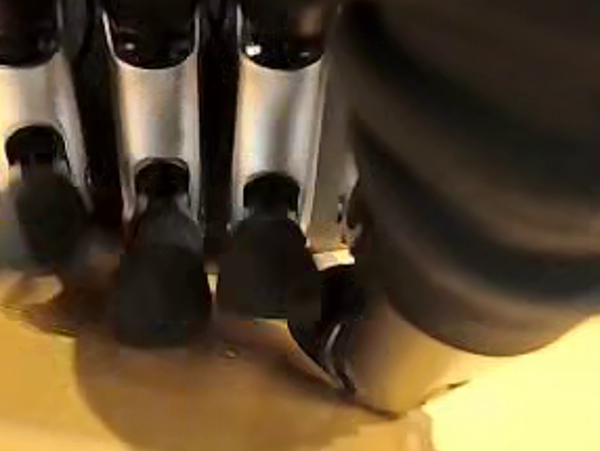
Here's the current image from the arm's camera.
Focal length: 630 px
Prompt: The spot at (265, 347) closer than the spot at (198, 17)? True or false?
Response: False

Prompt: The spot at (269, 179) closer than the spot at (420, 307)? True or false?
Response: False

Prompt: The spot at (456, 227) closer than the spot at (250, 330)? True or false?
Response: True

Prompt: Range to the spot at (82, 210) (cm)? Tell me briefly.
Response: It's 11.6 cm away.

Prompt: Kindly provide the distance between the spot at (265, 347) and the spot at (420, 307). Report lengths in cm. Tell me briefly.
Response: Estimated: 4.7 cm.

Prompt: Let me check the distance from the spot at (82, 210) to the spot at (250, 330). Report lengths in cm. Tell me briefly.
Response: Best guess: 4.1 cm.

